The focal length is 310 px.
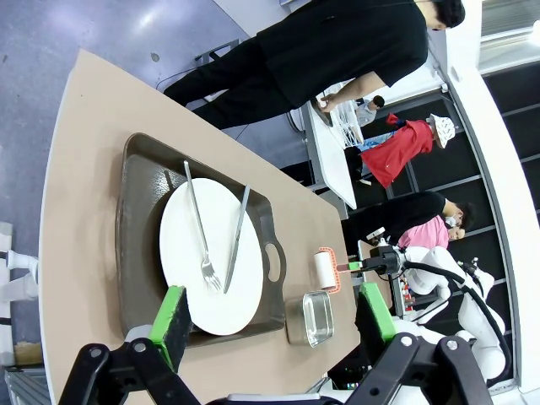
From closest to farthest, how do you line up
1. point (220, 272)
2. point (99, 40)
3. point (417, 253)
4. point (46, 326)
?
point (46, 326)
point (220, 272)
point (417, 253)
point (99, 40)

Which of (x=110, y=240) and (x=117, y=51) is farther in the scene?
(x=117, y=51)

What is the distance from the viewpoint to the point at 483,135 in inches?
139.77

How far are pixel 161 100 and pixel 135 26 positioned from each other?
5.606 ft

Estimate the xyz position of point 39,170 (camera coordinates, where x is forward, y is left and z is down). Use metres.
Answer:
(1.000, 0.941, -0.149)

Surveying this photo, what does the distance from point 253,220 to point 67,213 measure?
15.68 inches

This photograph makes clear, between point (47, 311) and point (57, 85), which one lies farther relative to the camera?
point (57, 85)

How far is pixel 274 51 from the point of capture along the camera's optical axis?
113.0 cm

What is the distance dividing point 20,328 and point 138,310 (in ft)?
3.017

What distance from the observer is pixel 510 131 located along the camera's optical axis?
3.333 metres

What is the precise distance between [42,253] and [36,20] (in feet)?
5.056

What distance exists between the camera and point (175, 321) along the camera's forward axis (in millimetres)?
117

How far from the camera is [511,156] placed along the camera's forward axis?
3.292 metres

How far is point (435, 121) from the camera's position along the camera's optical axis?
1998mm

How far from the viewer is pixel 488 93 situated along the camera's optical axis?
3546 mm

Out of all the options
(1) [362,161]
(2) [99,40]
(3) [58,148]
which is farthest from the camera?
(1) [362,161]

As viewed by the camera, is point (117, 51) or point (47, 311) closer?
point (47, 311)

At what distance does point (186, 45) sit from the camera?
2161 millimetres

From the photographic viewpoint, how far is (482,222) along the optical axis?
3.534 m

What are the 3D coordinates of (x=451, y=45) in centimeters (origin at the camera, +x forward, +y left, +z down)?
(318.8, -244.3, -216.0)

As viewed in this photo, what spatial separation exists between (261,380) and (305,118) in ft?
4.028

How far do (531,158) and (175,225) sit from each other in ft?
15.464

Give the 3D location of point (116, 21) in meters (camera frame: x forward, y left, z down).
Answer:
(1.512, 0.961, -1.170)
